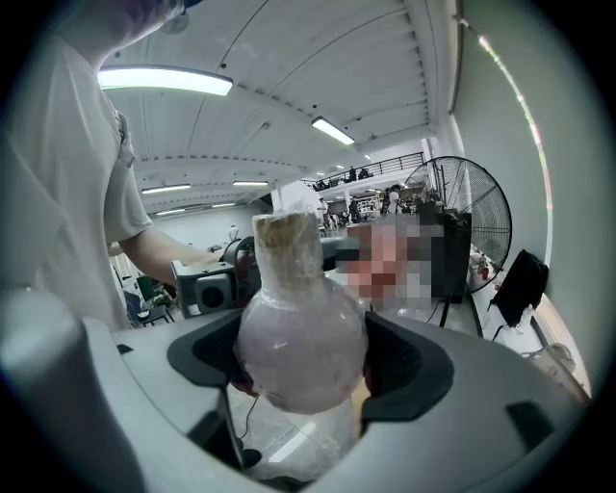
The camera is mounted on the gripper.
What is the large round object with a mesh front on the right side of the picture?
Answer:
It is a large black fan with a wire cage.
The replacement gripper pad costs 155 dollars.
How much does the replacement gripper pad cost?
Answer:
The replacement gripper pad costs 155 dollars.
The surface at (272, 116) is how far from the camera (feet)? Digits only.
Answer:
6.4
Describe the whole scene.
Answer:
A wide-angle view shows a gripper around a flask-shaped object in a large indoor space with a pale ceiling and long lights. Someone in a light short-sleeved shirt stands on the left, and a big fan and a black bag are on the right. Part of the middle of the picture is pixelated.
How much farther into the scene does the surface at (269, 144) lie than the surface at (282, 125) (feet)? Digits only.
Answer:
2.0
How far off is the container at (300, 336) from whoever took this picture (feet)? Digits only.
Answer:
0.2
What is the depth value of the surface at (204, 216) (feet)? Digits only.
Answer:
19.7
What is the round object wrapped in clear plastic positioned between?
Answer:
It is between the two dark-padded jaws of the gripper.
